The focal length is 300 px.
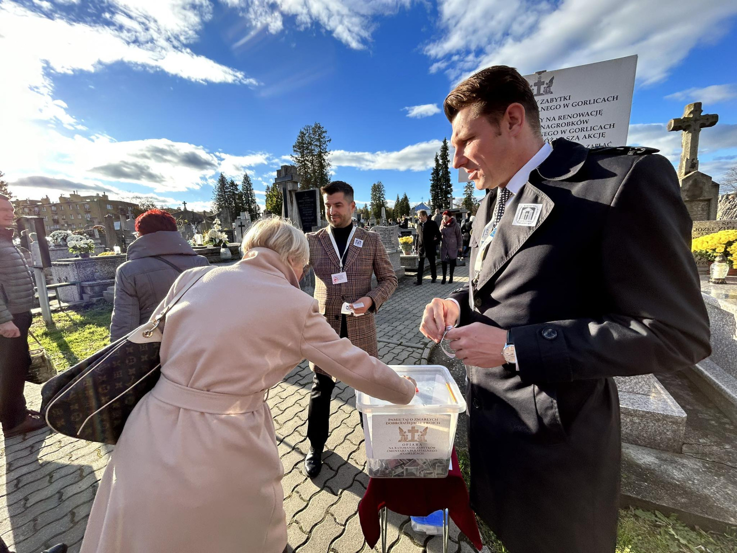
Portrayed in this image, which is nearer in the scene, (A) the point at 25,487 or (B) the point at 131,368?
(B) the point at 131,368

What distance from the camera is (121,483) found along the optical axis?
120 cm

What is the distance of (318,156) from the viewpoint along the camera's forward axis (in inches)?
1523

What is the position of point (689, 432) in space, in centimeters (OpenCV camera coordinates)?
(284, 138, 262)

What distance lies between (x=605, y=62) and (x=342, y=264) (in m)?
3.41

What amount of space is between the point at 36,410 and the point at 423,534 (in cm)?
477

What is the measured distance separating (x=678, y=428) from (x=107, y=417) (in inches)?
146

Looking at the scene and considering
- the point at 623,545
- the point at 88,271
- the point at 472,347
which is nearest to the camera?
the point at 472,347

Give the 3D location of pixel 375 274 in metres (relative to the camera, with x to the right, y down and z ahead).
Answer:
(0.07, -0.02, 2.99)

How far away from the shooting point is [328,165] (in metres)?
39.5

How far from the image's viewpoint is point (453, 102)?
1312 millimetres

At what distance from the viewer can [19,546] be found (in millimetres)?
2123

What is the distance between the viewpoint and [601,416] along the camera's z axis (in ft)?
3.62

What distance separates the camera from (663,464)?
7.25 feet

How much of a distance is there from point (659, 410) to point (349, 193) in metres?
3.14

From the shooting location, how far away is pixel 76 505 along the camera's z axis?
7.97 ft

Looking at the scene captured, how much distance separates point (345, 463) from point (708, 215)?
496 inches

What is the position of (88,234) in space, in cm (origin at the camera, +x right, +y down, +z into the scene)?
(-2295, -346, 2425)

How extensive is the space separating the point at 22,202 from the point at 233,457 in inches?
3770

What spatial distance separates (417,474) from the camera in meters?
1.46

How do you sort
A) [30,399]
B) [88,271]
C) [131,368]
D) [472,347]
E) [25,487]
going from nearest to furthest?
[472,347], [131,368], [25,487], [30,399], [88,271]

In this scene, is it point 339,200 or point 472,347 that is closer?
point 472,347
